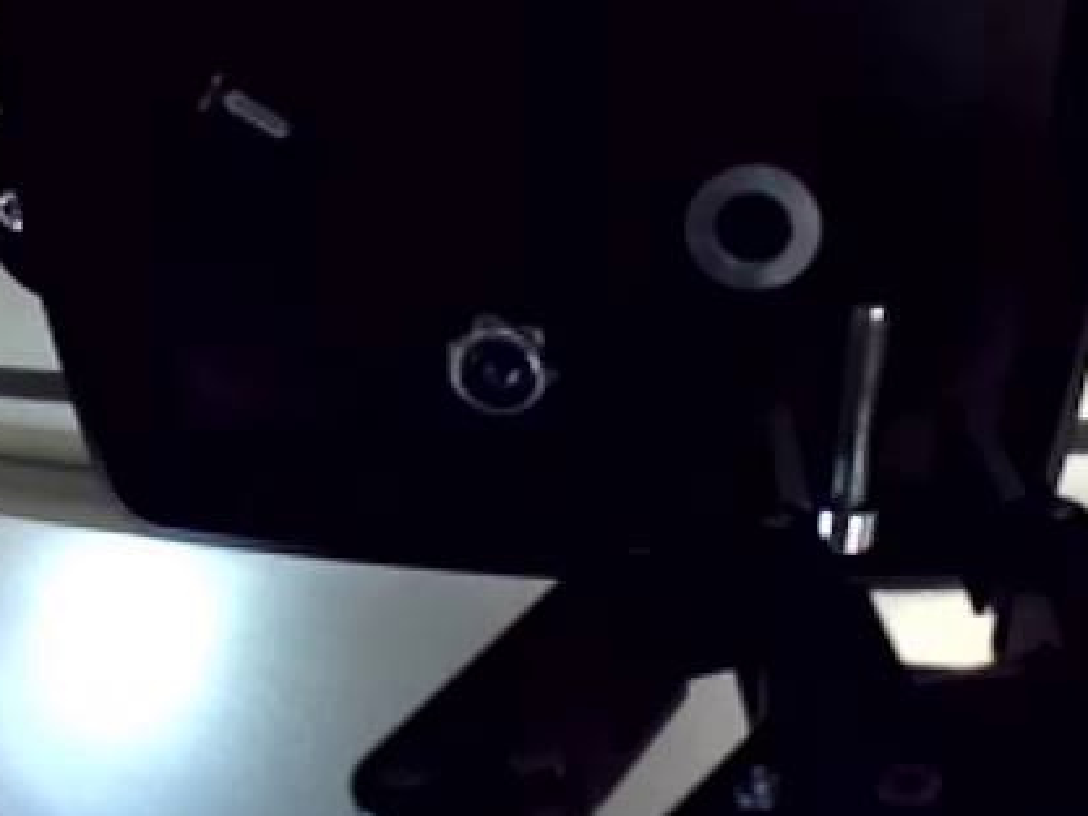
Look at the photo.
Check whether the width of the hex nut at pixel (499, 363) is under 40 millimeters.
yes
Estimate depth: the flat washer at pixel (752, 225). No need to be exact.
170 millimeters
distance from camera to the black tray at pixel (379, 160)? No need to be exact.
164 millimeters
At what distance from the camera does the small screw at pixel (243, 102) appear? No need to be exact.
157 millimeters
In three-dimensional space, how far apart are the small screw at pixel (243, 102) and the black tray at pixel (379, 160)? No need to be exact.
27 millimeters
